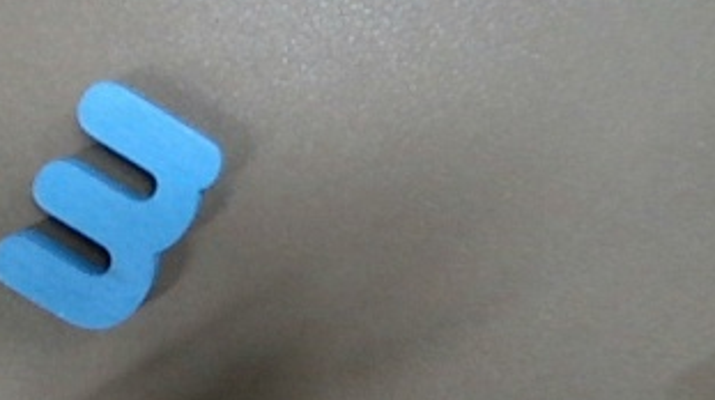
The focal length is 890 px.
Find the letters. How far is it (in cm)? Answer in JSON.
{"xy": [106, 205], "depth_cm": 13.7}
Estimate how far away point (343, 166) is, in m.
0.144
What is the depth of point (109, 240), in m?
0.138
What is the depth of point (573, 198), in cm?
14.5
